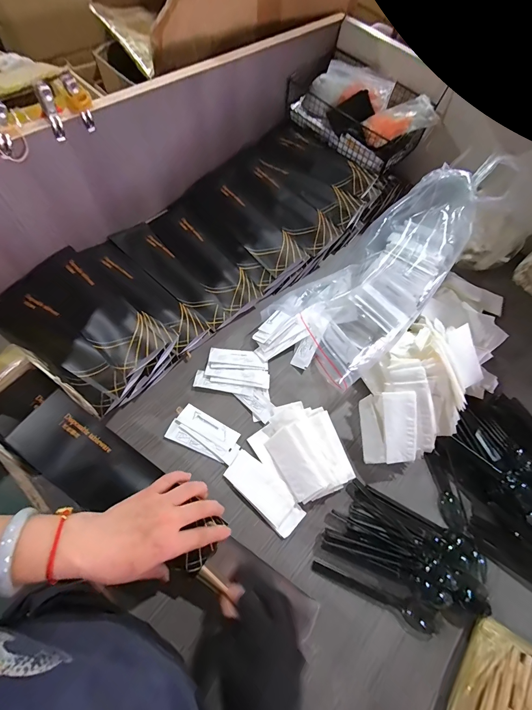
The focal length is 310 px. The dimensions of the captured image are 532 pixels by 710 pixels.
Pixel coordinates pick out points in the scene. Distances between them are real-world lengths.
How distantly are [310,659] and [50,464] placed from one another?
1.254 ft

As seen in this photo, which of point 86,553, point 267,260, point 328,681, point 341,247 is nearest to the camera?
point 86,553

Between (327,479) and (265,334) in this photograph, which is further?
(265,334)

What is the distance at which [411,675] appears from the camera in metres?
0.363

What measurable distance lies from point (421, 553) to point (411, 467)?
0.366 feet

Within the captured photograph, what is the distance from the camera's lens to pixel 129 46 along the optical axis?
604 millimetres

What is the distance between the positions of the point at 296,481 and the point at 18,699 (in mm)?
304

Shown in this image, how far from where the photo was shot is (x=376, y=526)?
16.57 inches

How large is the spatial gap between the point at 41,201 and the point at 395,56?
73.1 cm

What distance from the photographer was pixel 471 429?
19.31 inches

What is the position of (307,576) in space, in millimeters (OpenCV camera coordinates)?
(53, 284, 393)

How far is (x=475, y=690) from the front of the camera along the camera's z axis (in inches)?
13.06

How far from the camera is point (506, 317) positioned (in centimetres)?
61.1

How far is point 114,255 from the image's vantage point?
563mm

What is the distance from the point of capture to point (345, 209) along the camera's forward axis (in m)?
0.582

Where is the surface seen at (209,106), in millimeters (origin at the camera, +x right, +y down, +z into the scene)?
(-97, -429, 530)

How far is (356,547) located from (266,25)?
0.932m

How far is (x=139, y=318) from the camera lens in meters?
0.450

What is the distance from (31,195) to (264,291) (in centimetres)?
36.7

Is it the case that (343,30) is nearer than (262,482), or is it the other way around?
(262,482)

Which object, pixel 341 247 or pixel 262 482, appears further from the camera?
pixel 341 247

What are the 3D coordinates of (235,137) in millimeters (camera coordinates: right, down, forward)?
(-63, -445, 628)

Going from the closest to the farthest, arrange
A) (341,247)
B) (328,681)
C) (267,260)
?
(328,681) < (267,260) < (341,247)
